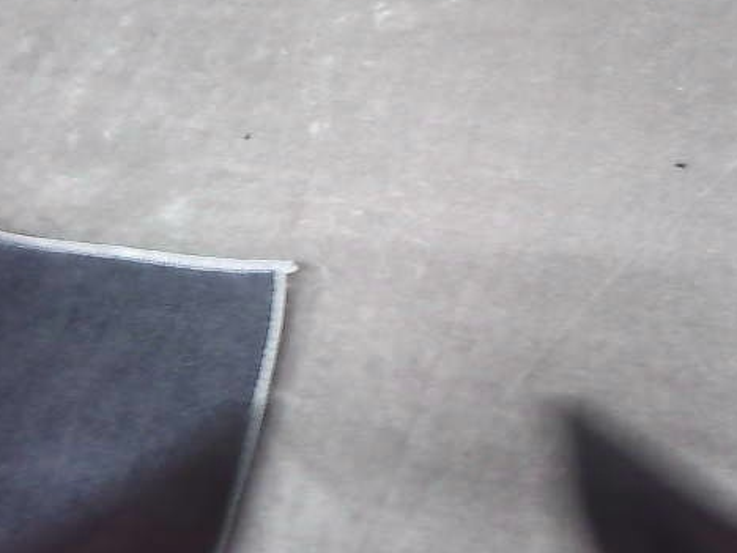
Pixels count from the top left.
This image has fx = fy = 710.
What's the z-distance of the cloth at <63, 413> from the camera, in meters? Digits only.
0.33

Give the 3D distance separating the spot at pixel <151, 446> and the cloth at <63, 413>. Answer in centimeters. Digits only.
5

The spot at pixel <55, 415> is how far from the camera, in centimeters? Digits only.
33

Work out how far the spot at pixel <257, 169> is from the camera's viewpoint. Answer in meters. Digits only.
0.38

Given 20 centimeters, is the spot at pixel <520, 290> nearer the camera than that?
no

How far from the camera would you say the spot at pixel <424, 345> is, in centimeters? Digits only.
31

